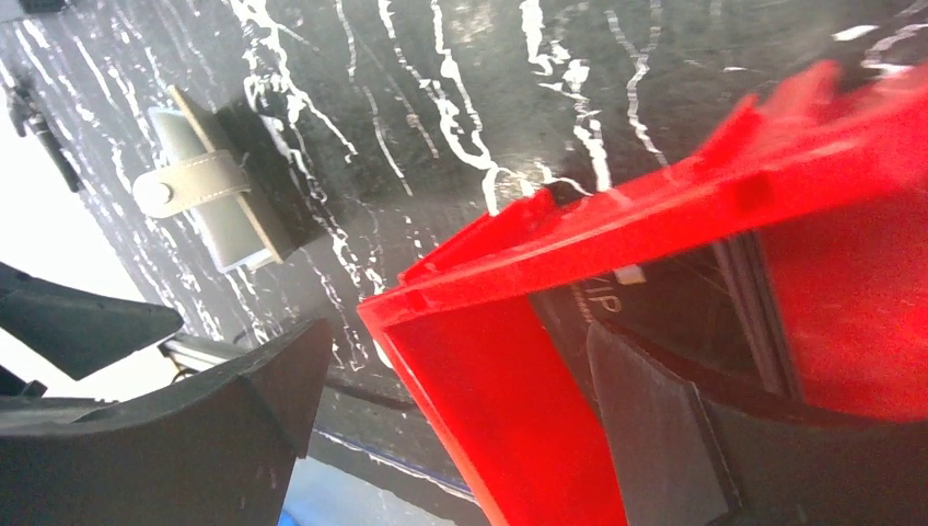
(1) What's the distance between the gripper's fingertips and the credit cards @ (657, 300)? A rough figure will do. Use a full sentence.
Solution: The straight-line distance between the gripper tips and the credit cards @ (657, 300) is 7 cm.
